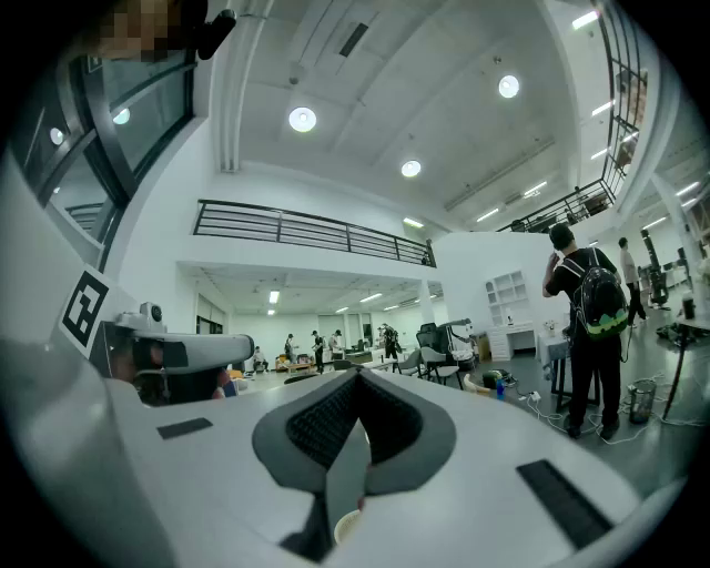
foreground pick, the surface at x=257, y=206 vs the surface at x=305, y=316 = the surface at x=257, y=206
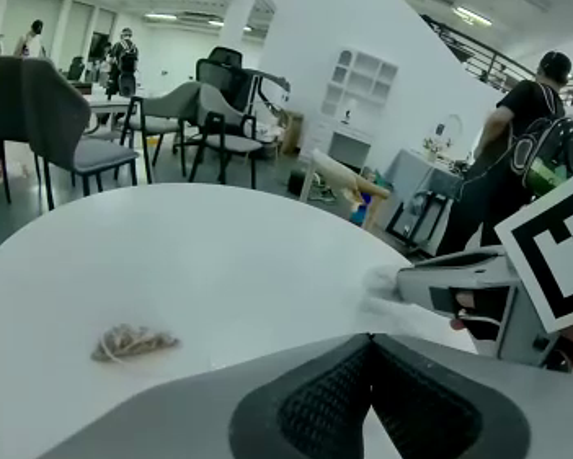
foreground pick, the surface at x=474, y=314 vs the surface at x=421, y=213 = the surface at x=474, y=314
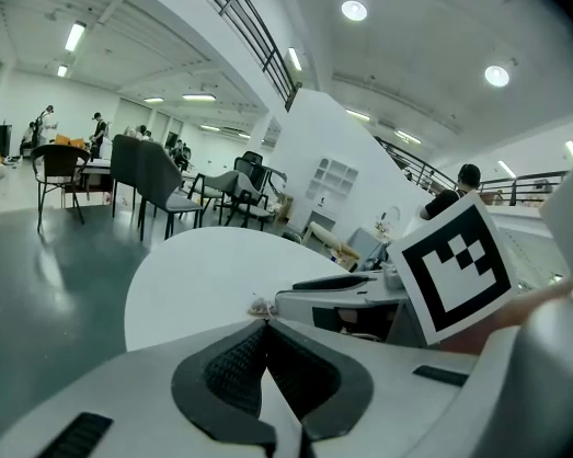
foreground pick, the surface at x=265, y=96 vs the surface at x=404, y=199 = the surface at x=265, y=96
